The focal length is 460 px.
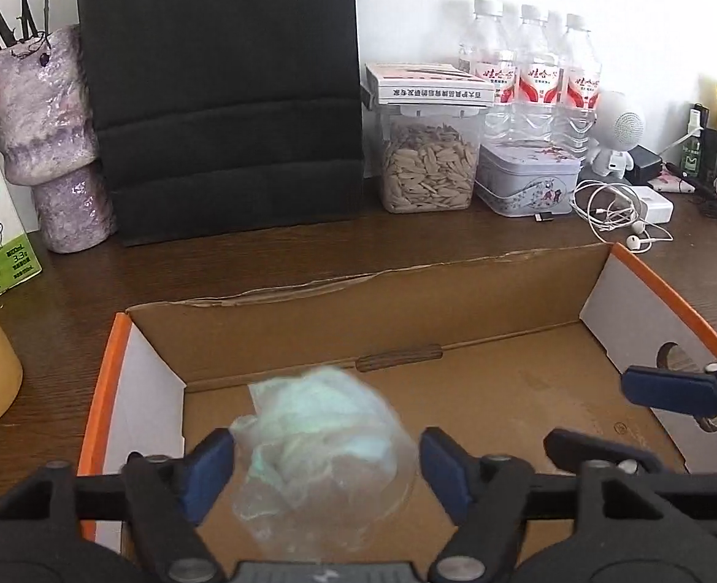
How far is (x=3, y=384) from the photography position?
25.3 centimetres

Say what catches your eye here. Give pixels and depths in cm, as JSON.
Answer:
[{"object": "black paper bag", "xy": [219, 74], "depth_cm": 36.5}, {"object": "open cardboard box", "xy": [508, 338], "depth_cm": 31.2}, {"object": "tin", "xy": [526, 178], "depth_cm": 44.4}, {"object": "brown wooden desk", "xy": [73, 281], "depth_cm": 38.7}]

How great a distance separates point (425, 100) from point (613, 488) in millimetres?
336

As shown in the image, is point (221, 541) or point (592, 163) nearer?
point (221, 541)

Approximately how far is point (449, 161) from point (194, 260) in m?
0.265

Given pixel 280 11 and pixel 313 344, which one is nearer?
pixel 313 344

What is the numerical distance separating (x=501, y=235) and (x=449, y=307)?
0.186m

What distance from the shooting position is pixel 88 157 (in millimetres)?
383

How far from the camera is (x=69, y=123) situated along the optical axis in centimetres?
35.4

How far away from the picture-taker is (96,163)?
407 mm

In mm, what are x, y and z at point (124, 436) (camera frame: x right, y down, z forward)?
(-107, 66, 184)

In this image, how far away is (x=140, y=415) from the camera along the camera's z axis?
8.11 inches

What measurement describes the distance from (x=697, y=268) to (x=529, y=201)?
0.206m

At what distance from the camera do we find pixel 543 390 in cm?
27.3

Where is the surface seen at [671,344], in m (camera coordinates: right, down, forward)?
(0.200, 0.029, 0.241)

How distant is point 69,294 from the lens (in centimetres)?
37.0

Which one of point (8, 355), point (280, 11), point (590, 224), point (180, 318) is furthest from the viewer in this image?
point (590, 224)

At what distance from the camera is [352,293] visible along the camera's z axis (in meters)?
0.261
